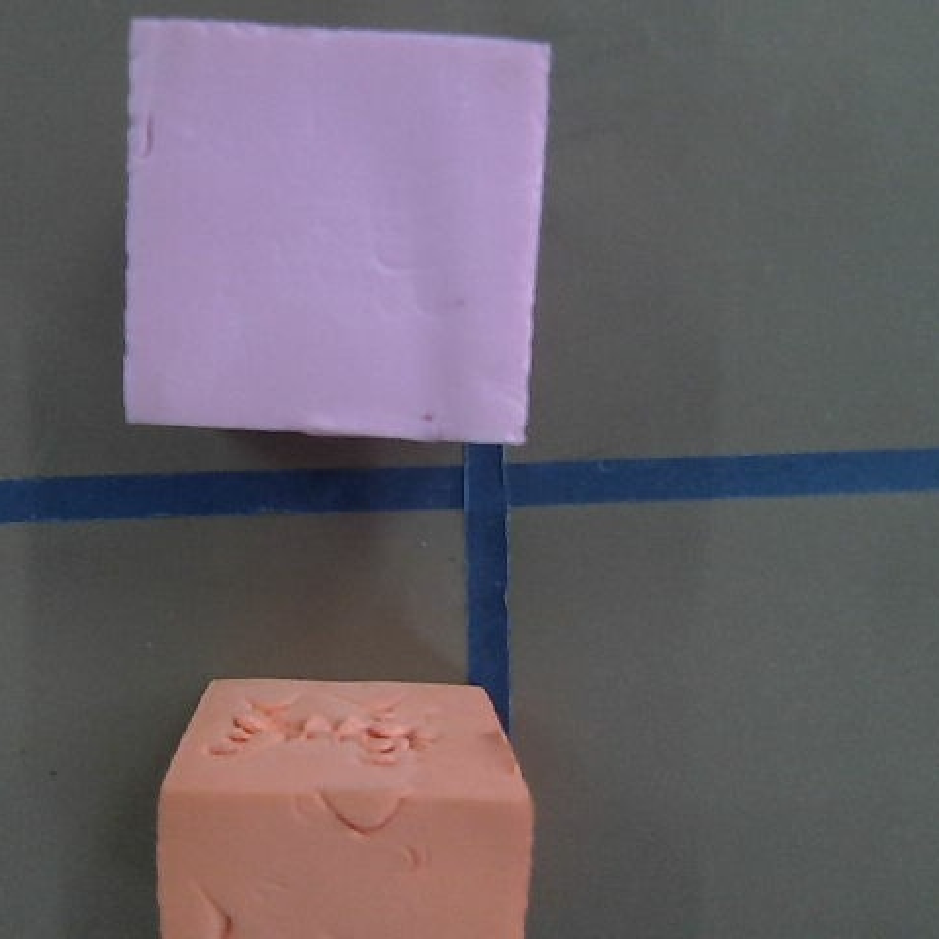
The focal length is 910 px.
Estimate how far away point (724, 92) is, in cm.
19.6
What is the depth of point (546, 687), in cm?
20.8
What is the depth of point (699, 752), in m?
0.211
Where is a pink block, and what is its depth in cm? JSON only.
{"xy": [333, 214], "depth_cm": 13.8}
